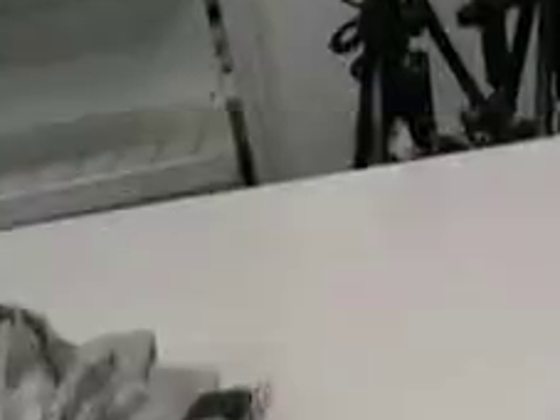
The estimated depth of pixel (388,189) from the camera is 675 mm.
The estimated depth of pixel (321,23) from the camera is 1610 mm.
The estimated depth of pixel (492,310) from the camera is 448 mm.
